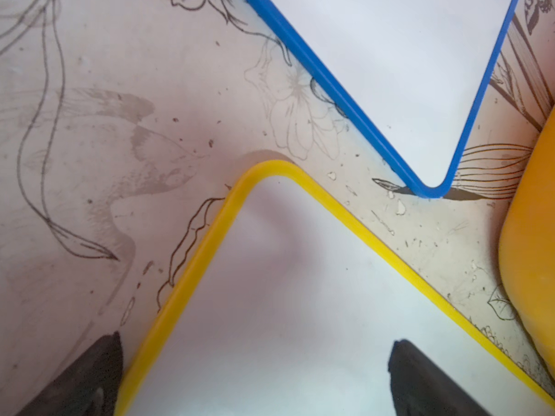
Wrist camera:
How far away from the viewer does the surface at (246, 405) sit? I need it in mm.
117mm
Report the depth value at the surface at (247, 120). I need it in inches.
4.6in
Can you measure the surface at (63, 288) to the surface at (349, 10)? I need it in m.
0.154m
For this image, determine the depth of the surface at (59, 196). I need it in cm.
8.7cm
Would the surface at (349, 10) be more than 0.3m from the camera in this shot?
No
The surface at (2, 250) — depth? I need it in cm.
8.0cm
